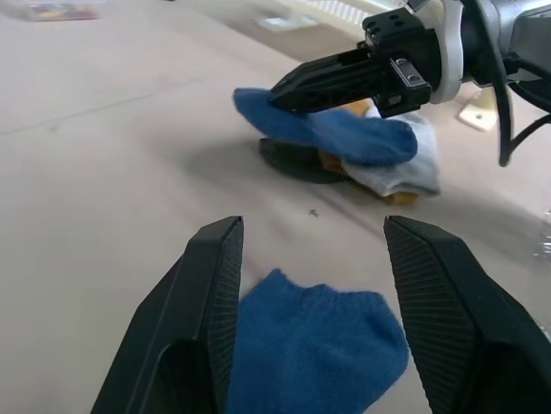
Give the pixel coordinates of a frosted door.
Frosted door not visible
Pixel <339, 327> — depth? Round it. Don't use digits.
Eight inches
Point to a blue sock.
<331, 134>
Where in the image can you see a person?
Person not found
